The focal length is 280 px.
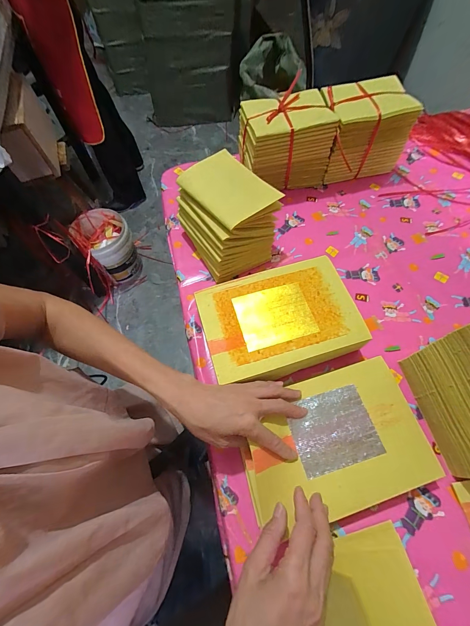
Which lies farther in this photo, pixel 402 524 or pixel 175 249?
pixel 175 249

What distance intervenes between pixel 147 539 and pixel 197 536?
0.26 metres

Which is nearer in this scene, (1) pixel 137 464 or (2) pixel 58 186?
(1) pixel 137 464

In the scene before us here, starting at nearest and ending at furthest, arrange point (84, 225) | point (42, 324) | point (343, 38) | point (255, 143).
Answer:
point (42, 324) < point (255, 143) < point (343, 38) < point (84, 225)

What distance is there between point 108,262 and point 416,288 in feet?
3.87

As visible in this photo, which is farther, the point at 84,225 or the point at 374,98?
the point at 84,225

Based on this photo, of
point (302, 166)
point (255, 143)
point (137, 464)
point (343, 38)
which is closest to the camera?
point (137, 464)

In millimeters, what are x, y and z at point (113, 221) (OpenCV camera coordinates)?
(-560, -421, 1283)

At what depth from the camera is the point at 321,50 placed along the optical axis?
3.010 feet

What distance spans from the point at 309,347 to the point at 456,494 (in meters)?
0.26

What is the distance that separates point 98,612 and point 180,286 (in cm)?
41.1

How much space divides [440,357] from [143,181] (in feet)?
6.43

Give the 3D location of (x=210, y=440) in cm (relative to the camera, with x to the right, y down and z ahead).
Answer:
(-2.9, 14.7, 32.2)

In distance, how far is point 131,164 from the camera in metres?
1.70

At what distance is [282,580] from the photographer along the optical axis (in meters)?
0.23

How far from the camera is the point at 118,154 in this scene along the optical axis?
1.66 m

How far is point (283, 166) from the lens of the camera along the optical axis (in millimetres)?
549

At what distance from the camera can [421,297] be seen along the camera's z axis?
48.8 centimetres

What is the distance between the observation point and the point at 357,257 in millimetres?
530

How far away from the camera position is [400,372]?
43.7 cm

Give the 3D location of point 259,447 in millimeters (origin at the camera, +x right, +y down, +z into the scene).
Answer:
(29, 163, 336)

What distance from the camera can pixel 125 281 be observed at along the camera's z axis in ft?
4.61

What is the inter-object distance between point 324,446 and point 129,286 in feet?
4.13
